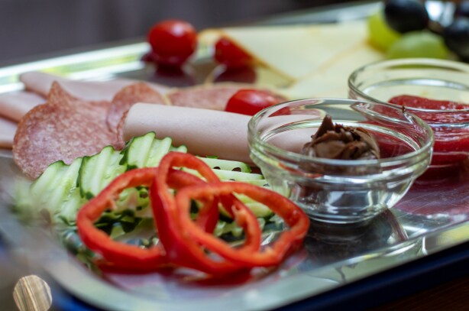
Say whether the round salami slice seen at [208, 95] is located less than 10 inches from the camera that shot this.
no
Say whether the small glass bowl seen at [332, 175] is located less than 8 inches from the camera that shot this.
no
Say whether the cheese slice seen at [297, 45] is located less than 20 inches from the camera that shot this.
no
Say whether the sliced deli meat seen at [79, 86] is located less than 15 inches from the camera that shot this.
no
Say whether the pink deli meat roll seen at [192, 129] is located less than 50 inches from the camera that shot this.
yes
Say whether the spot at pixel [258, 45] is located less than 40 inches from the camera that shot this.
yes
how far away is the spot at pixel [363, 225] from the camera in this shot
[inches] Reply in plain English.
The spot at pixel [363, 225] sits about 20.6 inches away.
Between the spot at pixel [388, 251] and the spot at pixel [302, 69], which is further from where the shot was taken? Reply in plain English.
The spot at pixel [302, 69], it's more distant.
